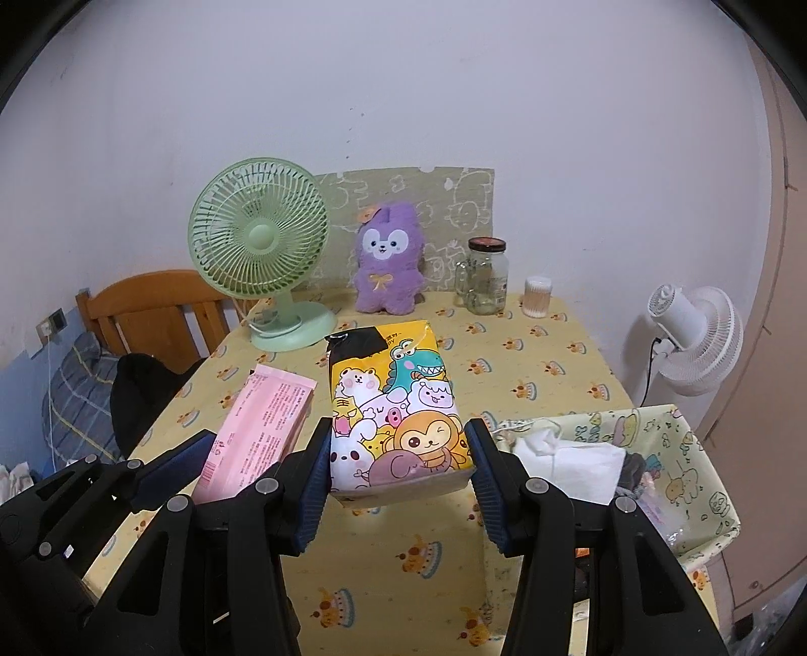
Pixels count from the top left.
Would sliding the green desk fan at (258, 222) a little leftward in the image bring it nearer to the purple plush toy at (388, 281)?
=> No
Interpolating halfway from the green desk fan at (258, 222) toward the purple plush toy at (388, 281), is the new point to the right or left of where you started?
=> Right
